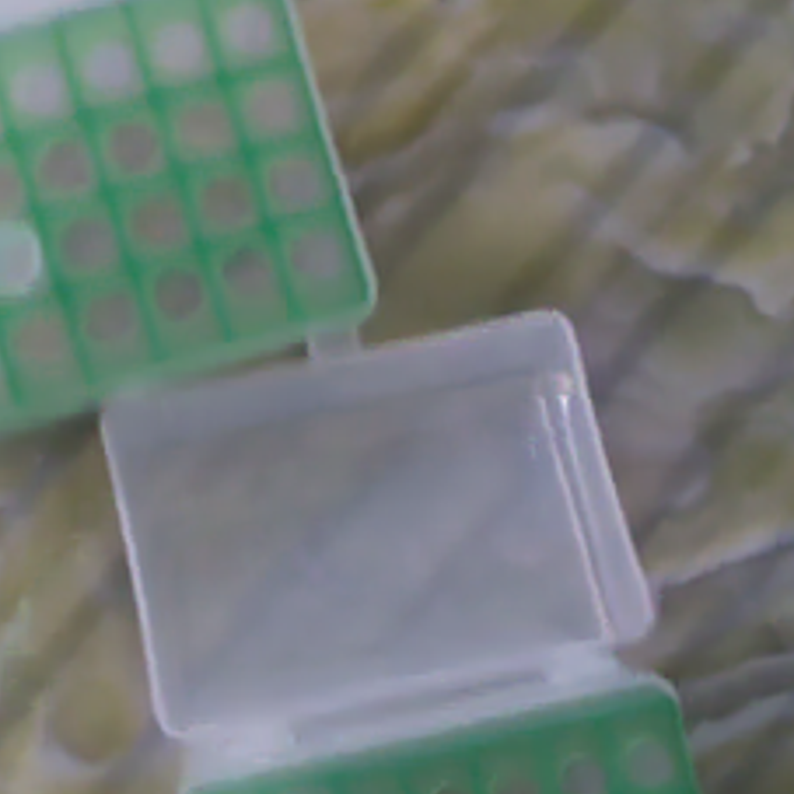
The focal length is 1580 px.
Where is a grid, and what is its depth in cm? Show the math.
Location: (61, 187)
Edge pixels: (16, 34), (120, 386)
Span in pixels = sqrt((120 - 16)^2 + (386 - 34)^2) = 367 px
Physical span: about 8.3 cm
Depth = focal length * physical span / span in pixels = 1580 * 8.3 / 367 = 35.7 cm
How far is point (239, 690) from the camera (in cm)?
50.2
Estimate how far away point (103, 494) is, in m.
0.50
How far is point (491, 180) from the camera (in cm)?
50.6
